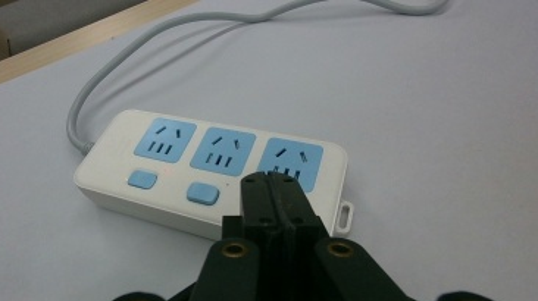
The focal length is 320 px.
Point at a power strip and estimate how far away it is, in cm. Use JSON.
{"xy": [166, 165], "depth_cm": 20.0}
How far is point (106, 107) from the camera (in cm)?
28.6
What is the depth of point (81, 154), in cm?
25.8
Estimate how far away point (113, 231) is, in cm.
21.3
